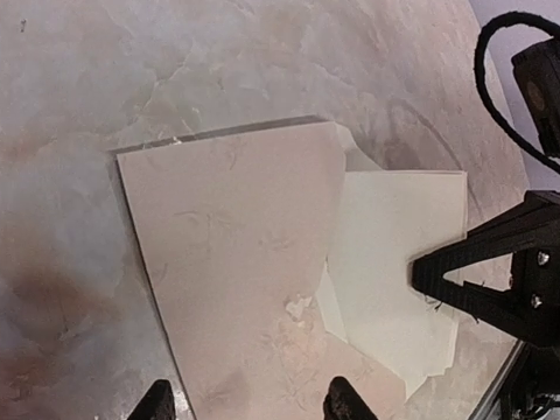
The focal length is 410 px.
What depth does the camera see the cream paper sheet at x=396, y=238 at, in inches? Approx. 7.5 in.
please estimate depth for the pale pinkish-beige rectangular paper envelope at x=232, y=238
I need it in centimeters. Approx. 16.5 cm.
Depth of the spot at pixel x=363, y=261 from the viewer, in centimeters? Approx. 19.8 cm.
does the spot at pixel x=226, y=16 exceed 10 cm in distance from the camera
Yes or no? Yes.
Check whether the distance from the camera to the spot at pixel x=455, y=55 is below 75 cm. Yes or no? Yes.
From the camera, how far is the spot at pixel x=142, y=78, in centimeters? Approx. 14.9 cm.
